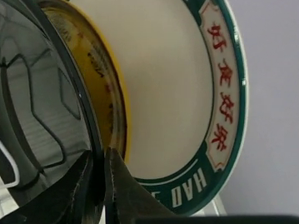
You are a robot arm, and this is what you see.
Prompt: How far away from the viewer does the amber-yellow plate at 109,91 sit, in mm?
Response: 203 mm, roughly.

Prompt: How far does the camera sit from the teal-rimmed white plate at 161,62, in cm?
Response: Close to 20.6 cm.

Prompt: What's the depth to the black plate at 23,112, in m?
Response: Somewhere near 0.202 m.

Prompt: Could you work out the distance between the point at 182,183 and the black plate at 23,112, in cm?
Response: Around 11.0 cm.

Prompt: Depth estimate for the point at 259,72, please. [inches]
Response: The camera is 14.1 in from the point at 259,72.

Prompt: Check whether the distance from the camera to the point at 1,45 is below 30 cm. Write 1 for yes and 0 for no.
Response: 1

